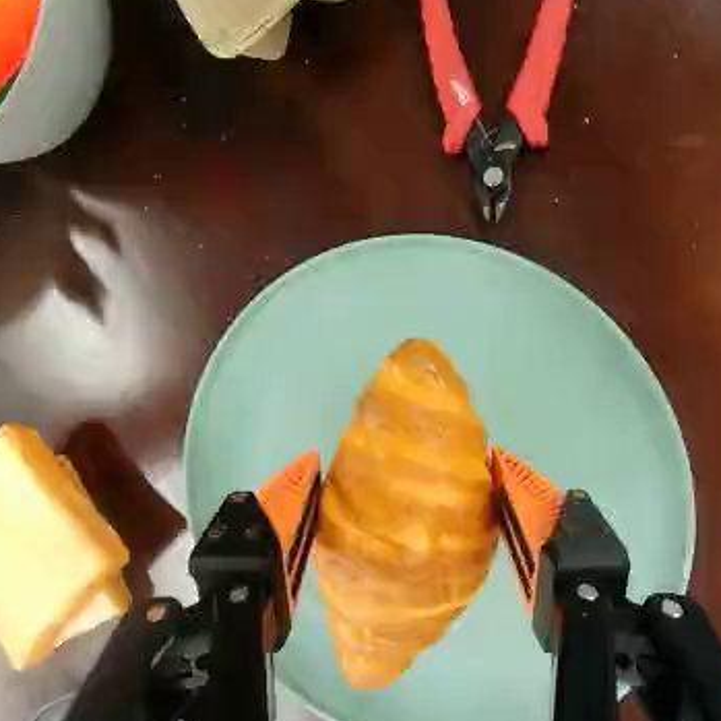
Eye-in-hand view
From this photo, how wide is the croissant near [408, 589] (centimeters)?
6.1 cm

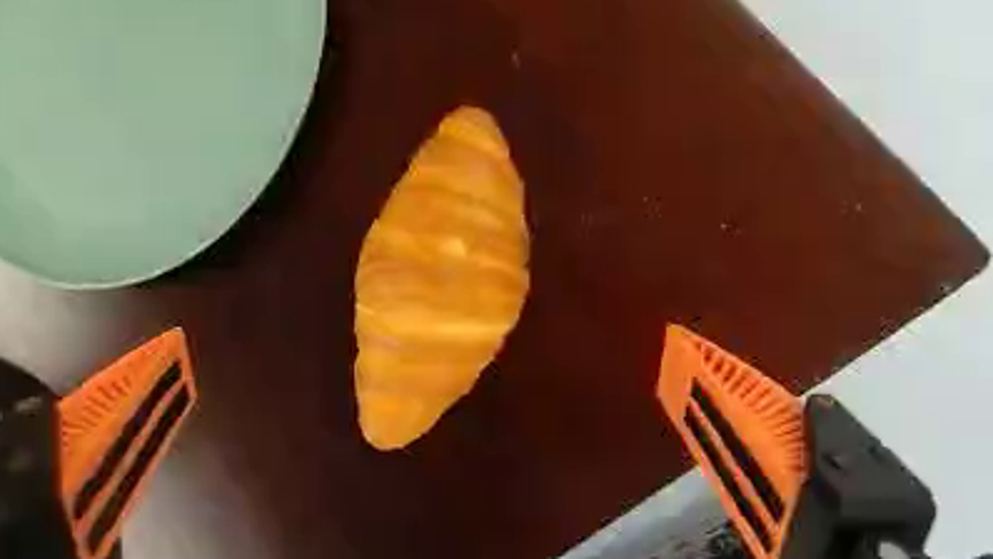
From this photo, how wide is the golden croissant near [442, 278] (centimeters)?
6.9 cm

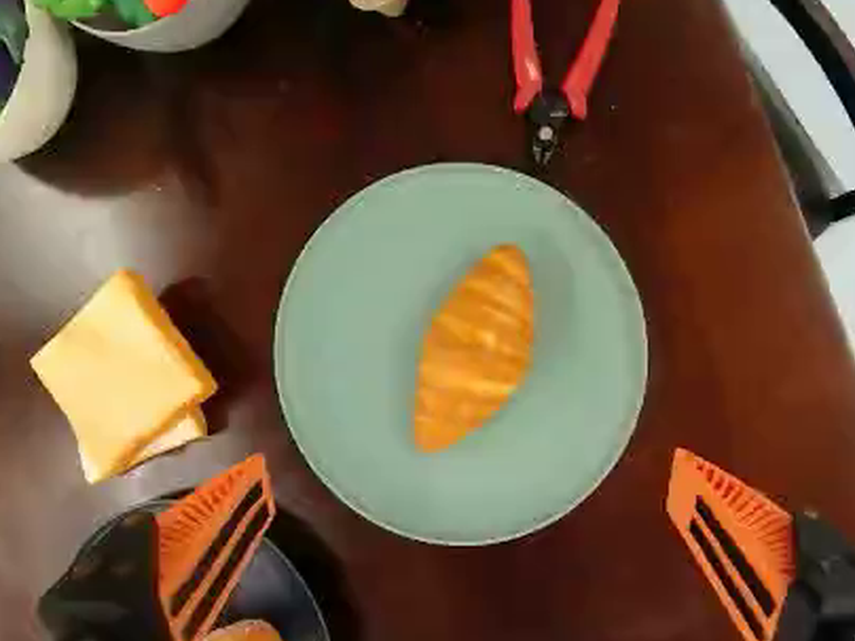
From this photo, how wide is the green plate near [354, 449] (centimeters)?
25.6 cm

